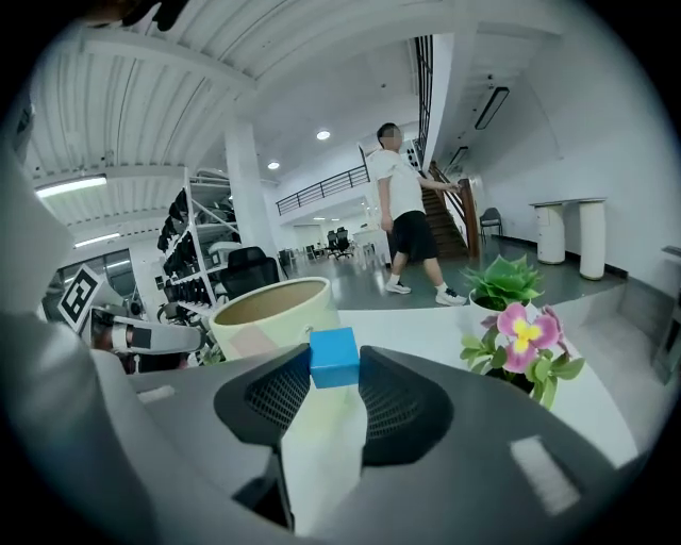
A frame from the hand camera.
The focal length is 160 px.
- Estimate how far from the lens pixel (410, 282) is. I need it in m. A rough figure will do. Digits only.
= 2.0
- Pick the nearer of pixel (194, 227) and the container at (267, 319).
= container at (267, 319)
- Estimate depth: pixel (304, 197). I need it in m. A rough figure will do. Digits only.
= 5.9
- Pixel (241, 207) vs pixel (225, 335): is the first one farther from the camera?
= yes
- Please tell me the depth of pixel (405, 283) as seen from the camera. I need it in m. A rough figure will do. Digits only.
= 2.0
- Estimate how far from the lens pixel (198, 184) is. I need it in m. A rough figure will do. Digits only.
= 1.1
